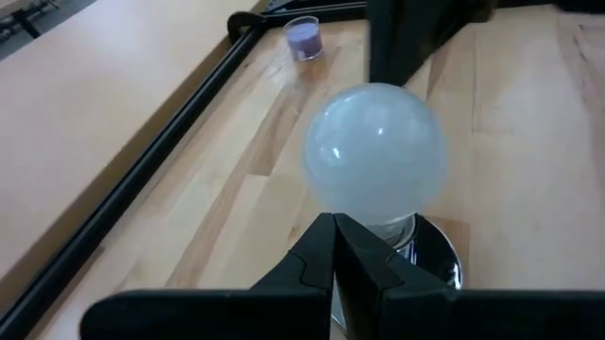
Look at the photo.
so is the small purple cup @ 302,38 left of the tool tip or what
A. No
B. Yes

B

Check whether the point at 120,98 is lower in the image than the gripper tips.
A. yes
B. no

B

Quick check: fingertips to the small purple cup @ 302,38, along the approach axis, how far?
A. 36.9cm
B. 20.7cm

A

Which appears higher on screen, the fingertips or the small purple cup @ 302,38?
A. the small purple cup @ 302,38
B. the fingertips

A

